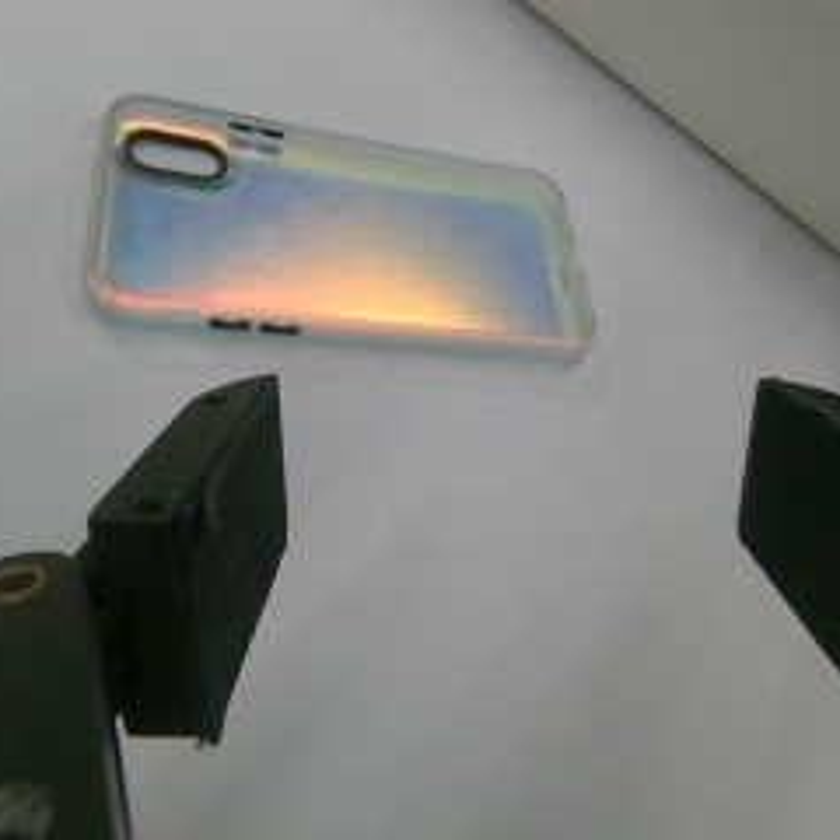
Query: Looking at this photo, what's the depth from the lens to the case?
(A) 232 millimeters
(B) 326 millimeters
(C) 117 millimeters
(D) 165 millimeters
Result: A
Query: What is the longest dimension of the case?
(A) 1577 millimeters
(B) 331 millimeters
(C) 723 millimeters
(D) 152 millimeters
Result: D
